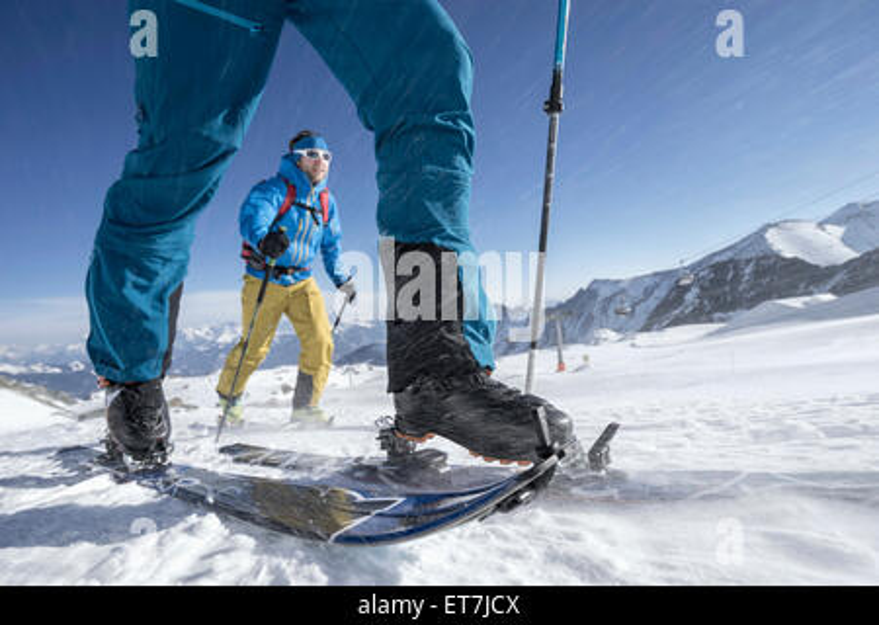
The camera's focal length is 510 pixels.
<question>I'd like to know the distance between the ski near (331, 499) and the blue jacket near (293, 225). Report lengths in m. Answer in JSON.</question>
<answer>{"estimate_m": 2.057}</answer>
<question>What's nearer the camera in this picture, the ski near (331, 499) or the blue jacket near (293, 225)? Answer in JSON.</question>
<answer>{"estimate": "ski"}</answer>
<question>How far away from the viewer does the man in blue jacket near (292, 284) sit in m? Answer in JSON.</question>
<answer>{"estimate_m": 2.911}</answer>
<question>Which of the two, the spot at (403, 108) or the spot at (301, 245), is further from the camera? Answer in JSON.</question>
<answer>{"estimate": "spot at (301, 245)"}</answer>
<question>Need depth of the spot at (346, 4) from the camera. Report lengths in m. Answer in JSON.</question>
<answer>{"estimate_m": 1.163}</answer>
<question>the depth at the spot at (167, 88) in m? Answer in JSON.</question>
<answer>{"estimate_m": 1.144}</answer>
